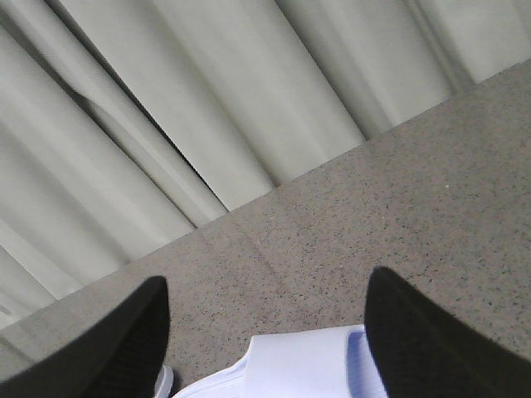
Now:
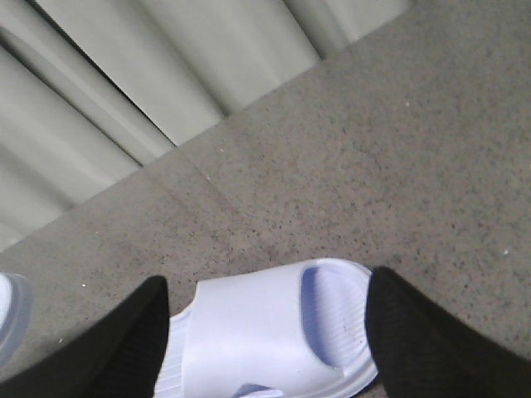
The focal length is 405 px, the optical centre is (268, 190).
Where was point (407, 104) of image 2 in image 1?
[447, 186]
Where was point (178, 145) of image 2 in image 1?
[231, 211]
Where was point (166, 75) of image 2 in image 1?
[226, 149]
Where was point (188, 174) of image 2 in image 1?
[239, 238]
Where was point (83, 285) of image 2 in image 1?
hidden
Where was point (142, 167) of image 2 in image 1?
[196, 228]
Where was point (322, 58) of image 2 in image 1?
[367, 139]
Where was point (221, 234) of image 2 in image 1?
[270, 296]
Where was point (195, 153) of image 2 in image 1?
[246, 219]
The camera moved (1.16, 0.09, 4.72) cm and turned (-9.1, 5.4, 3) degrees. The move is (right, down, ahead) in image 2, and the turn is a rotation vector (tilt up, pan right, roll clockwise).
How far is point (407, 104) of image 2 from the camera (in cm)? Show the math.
In image 1: (447, 186)
Lens distortion: small
Corrected for the turn = (447, 186) rotated by (9.1, -5.4, -3) degrees = (403, 114)
Disparity in y = 114 − 104 = 10 px
Pixels from centre = 114 − 190 = -76 px
Depth = (focal length × move down − pixels from centre × move ahead) / disparity = (405 × 0.09 − (-76) × 4.72) / 10 = (36.45 − (-358.72)) / 10 = 395.17 / 10 = 39.5 cm
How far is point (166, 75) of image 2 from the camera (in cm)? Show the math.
In image 1: (226, 149)
Lens distortion: small
Corrected for the turn = (226, 149) rotated by (9.1, -5.4, -3) degrees = (181, 85)
Disparity in x = 181 − 166 = 15 px
Pixels from centre = 181 − 268 = -87 px
Depth = (focal length × move right − pixels from centre × move ahead) / disparity = (405 × 1.16 − (-87) × 4.72) / 15 = (469.8 − (-410.64)) / 15 = 880.44 / 15 = 58.7 cm
